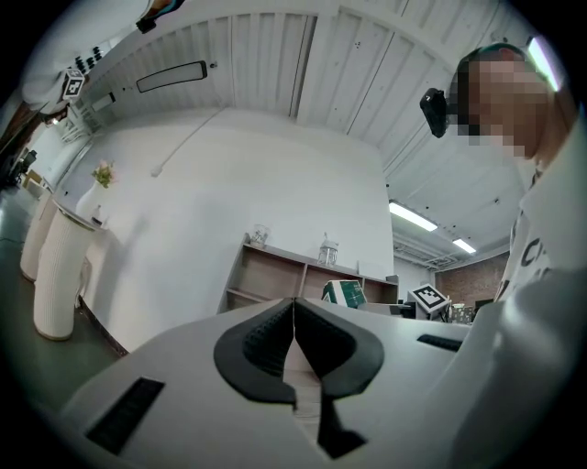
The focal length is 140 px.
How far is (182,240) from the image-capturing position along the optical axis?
0.687 meters

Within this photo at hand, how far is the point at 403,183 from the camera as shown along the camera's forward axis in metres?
1.707

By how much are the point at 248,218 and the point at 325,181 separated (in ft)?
2.054

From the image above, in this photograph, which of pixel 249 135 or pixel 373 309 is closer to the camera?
pixel 373 309

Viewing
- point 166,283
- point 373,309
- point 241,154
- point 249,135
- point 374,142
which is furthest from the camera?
point 374,142

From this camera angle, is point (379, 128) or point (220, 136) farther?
point (379, 128)

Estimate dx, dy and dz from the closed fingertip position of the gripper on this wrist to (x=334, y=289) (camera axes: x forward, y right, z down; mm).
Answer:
(139, 72, 56)

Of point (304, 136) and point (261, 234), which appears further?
point (304, 136)

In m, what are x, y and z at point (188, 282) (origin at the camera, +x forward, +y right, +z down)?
(0.615, -0.552, 0.269)

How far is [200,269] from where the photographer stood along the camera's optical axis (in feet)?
2.134

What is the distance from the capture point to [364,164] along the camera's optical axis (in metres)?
1.195

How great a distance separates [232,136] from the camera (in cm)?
107.8

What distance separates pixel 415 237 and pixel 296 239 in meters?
3.473

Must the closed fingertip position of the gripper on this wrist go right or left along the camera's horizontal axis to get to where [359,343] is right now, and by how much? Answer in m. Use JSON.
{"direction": "right", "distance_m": 0.021}

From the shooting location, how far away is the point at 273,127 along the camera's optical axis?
3.950ft

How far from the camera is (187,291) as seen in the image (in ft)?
1.959

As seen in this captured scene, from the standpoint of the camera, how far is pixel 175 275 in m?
0.613

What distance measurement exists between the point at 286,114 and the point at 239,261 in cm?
168.7

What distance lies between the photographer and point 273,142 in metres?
1.103

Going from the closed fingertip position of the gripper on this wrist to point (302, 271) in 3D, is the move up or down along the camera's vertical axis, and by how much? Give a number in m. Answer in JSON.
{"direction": "down", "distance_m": 0.132}

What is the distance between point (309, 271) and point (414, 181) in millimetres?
2145

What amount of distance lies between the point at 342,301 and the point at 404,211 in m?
2.053

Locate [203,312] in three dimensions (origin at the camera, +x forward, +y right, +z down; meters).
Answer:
(0.574, -0.451, 0.410)

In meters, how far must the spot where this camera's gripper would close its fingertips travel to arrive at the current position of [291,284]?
0.624

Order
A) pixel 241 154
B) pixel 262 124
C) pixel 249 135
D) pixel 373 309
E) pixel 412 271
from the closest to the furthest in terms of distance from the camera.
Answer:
pixel 373 309
pixel 241 154
pixel 249 135
pixel 262 124
pixel 412 271

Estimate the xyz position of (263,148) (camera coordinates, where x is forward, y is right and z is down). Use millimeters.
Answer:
(1051, -240, -701)

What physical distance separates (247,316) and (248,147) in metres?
1.272
